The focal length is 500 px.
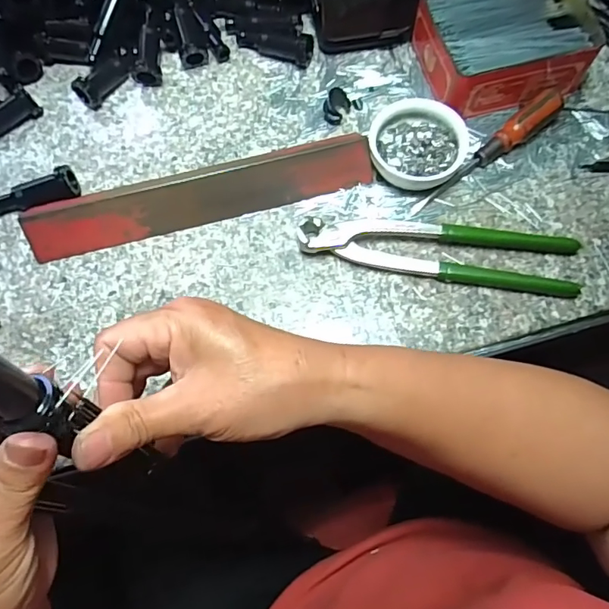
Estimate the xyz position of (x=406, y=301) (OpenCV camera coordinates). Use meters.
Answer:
(0.074, -0.002, 0.359)

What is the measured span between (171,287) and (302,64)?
227mm

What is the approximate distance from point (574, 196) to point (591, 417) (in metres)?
0.196

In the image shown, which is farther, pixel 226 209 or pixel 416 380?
pixel 226 209

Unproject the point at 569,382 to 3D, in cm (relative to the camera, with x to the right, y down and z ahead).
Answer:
(14.8, 4.4, 27.7)

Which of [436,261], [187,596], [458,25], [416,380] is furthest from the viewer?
[187,596]

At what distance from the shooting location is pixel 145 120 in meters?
0.420

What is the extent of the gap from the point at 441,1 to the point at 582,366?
0.672 metres

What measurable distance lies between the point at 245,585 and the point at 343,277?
31.3 cm

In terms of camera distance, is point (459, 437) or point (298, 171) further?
point (298, 171)

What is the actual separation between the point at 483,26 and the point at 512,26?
2.6cm

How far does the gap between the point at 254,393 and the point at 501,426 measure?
0.431ft

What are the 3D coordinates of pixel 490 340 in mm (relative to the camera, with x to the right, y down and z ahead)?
(131, 25, 350)

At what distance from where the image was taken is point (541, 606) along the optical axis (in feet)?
0.746

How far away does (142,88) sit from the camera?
0.432 metres

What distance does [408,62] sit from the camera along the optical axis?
1.433 ft

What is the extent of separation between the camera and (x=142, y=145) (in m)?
0.411

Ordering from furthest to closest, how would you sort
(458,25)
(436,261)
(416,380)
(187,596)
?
1. (187,596)
2. (458,25)
3. (436,261)
4. (416,380)

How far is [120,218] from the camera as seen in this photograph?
0.369 meters

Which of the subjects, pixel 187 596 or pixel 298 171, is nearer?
pixel 298 171

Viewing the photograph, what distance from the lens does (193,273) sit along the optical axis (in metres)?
0.370

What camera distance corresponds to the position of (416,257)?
1.212 feet

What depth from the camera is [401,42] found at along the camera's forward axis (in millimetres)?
444
